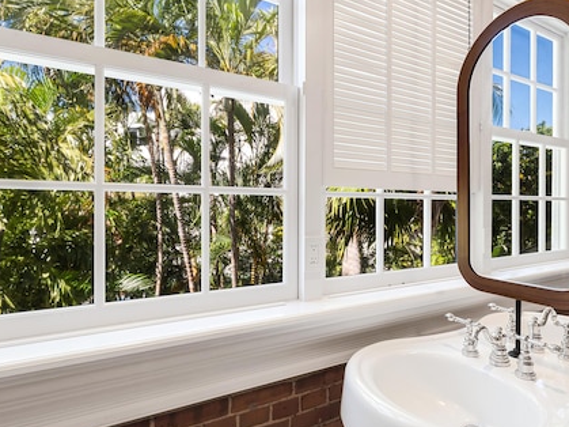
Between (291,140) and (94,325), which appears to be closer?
(94,325)

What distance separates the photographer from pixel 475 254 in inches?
49.0

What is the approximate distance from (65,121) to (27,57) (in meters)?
1.70

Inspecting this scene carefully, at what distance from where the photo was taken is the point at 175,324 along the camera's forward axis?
1115mm

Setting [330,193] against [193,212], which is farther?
[193,212]

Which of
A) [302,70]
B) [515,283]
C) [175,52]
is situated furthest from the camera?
[175,52]

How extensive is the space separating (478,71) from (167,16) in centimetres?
212

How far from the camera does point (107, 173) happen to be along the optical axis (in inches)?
103

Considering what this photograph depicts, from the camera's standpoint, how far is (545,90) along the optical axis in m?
1.09

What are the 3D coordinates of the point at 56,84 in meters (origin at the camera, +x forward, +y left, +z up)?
(2.57, 1.40, 0.81)

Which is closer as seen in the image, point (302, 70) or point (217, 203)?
point (302, 70)

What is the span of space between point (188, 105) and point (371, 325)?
2207mm

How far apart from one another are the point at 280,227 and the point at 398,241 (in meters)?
0.90

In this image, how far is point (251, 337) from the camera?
1093 mm

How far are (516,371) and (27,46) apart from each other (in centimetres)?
149

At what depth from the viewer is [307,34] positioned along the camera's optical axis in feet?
4.28

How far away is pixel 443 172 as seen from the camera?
1614 mm

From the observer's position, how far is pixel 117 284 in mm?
2652

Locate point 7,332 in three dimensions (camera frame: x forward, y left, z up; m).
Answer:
(1.02, 0.66, -0.29)

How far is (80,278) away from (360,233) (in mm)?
1932

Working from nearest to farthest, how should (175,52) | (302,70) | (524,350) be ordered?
(524,350), (302,70), (175,52)

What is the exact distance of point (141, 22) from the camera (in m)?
2.50

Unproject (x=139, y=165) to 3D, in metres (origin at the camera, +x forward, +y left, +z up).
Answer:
(2.78, 0.99, 0.34)
